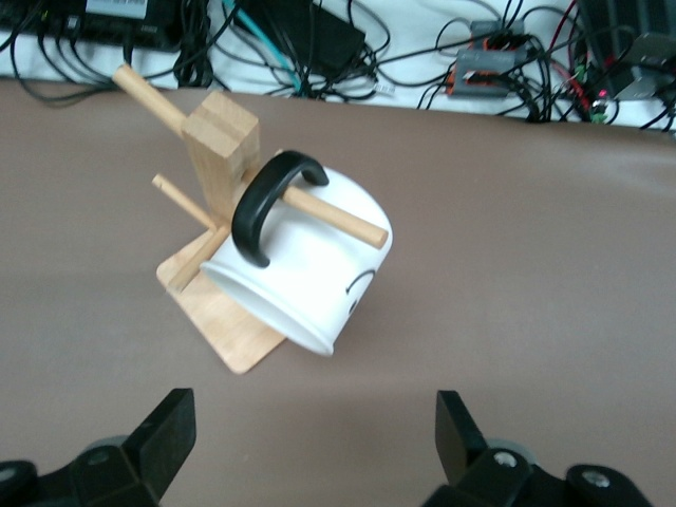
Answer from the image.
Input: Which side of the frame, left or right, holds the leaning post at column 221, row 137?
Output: Left
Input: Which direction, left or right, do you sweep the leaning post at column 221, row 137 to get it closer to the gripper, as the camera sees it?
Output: Right
